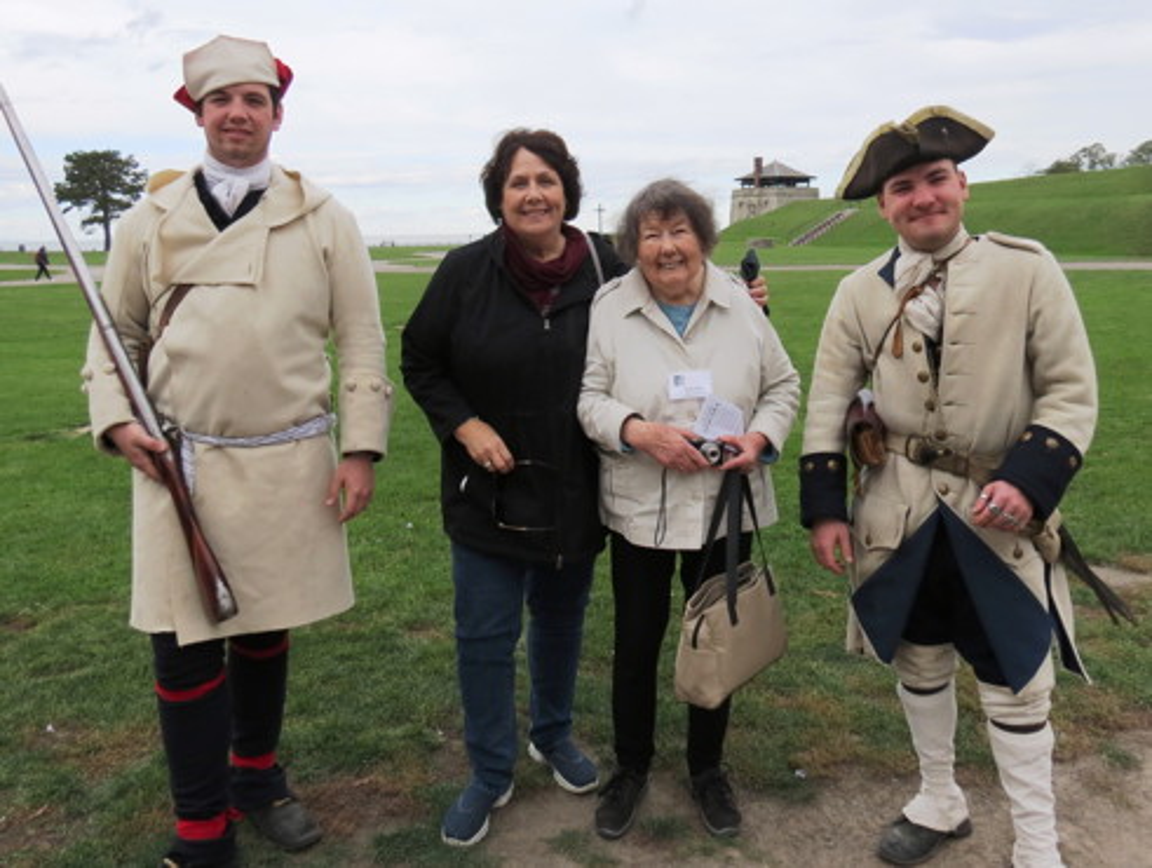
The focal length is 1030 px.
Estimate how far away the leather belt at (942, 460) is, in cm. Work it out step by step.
Opposite edges: (885, 439), (993, 474)
True size ≈ 32.6 cm
Apparent size = sqrt((993 - 885)^2 + (474 - 439)^2) = 114 px
Distance from the camera = focal length * true size / apparent size = 1030 * 32.6 / 114 = 294.5 cm
